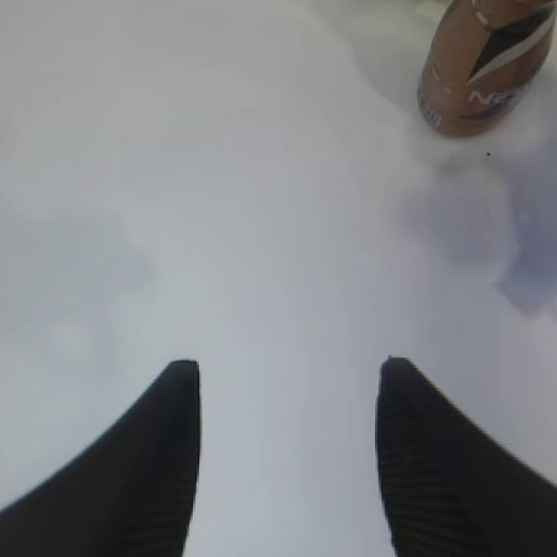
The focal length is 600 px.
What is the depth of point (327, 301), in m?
0.36
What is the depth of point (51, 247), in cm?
38.3
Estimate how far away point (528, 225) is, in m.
0.36
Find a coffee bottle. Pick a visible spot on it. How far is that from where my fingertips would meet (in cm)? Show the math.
Where the fingertips would meet: pixel (288, 402), depth ≈ 12.0 cm
Coffee bottle: pixel (494, 34), depth ≈ 27.8 cm
Ahead = object depth - fingertip depth = 27.8 - 12.0 = 15.8 cm
Right of the fingertips ≈ 9.7 cm
Down from the fingertips ≈ -12.8 cm
Distance = sqrt(ahead^2 + right^2 + down^2) = sqrt(15.8^2 + 9.7^2 + (-12.8)^2) = 22.5 cm
